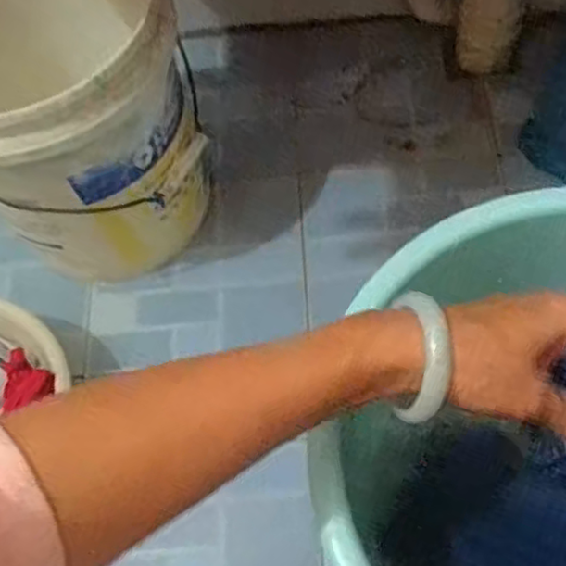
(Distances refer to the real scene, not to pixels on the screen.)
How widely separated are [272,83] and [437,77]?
214 millimetres

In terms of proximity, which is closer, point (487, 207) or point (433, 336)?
point (433, 336)

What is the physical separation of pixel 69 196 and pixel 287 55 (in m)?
0.400

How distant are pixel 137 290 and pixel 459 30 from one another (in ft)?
1.691

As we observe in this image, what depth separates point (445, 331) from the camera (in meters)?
0.279

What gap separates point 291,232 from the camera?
784mm

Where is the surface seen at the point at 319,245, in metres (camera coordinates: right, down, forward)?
(0.043, -0.039, 0.750)

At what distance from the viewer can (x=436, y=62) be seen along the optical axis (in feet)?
2.931

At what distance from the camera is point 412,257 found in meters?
0.397

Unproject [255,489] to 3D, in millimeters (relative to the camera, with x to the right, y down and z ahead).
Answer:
(-28, 207, 636)

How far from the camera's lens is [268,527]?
24.32 inches

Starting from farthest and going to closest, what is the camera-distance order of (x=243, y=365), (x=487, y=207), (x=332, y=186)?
(x=332, y=186)
(x=487, y=207)
(x=243, y=365)

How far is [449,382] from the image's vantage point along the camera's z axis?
27.8 cm

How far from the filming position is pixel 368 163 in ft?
2.717

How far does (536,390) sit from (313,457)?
12.6 centimetres

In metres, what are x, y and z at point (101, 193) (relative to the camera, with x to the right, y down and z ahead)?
(-0.170, -0.081, 0.665)

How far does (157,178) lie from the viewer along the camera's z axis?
69.0cm

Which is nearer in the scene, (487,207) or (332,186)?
(487,207)

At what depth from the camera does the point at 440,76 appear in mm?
883

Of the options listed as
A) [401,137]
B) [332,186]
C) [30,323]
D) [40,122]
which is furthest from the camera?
[401,137]

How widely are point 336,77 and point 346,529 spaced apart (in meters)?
0.691

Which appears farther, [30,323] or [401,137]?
[401,137]
